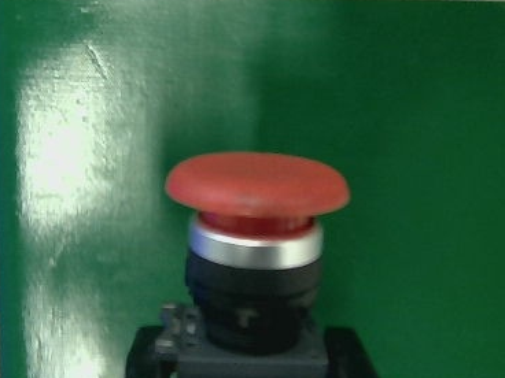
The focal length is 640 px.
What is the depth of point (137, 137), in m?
0.221
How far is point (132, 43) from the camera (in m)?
0.216
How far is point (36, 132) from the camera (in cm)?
22.0
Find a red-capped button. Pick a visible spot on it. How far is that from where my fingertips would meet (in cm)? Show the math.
Where the fingertips would meet: at (254, 363), depth ≈ 16.0 cm
Red-capped button: at (249, 193), depth ≈ 12.7 cm
Forward = object depth - fingertip depth = 12.7 - 16.0 = -3.3 cm
Right of the fingertips ≈ -0.4 cm
Down from the fingertips ≈ -4.6 cm
Total distance = sqrt(forward^2 + right^2 + down^2) = sqrt((-3.3)^2 + (-0.4)^2 + (-4.6)^2) = 5.7 cm
